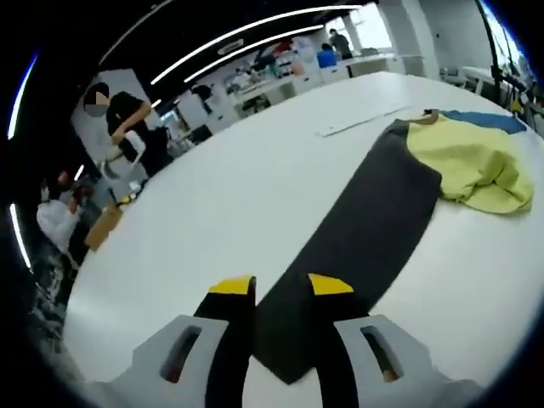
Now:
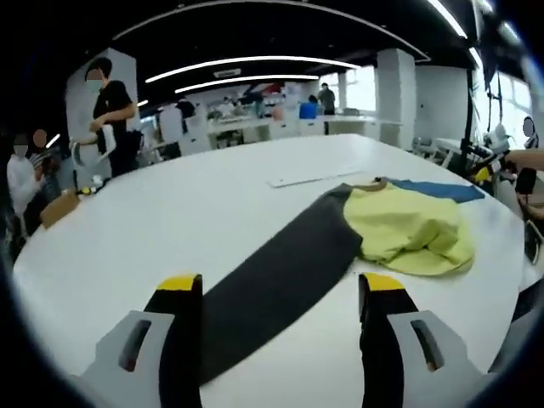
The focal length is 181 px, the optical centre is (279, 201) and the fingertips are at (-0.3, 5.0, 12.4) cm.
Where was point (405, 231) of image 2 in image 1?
[473, 165]
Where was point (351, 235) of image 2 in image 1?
[427, 172]
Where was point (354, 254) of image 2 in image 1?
[434, 194]
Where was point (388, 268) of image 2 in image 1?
[467, 205]
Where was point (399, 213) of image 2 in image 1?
[462, 145]
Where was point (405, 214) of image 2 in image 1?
[469, 146]
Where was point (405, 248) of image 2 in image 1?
[477, 184]
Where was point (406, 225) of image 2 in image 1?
[473, 158]
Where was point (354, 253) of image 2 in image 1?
[435, 192]
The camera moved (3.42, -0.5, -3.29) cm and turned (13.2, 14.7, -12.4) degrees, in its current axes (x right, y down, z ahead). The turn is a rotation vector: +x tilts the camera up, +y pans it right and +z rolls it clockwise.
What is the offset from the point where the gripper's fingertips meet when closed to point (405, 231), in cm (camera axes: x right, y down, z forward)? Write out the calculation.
Match in image 1: (473, 165)
Lens distortion: too large to triangulate
Estimated depth ≈ 23.3 cm
Right of the camera ≈ 19.9 cm
Down from the camera ≈ 4.8 cm
From the fingertips = (right, down, depth) − fingertips = (19.9, 4.8, 23.3) − (-0.3, 5.0, 12.4) = (20.2, -0.2, 10.9) cm
Would closing now pinch that exact spot? no
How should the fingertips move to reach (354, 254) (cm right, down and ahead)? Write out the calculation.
Match in image 1: (434, 194)
Lens distortion: too large to triangulate
Estimated depth ≈ 23.1 cm
Right of the camera ≈ 10.5 cm
Down from the camera ≈ 7.5 cm
From the fingertips = (right, down, depth) − fingertips = (10.5, 7.5, 23.1) − (-0.3, 5.0, 12.4) = (10.8, 2.5, 10.7) cm
Would closing now pinch that exact spot? no
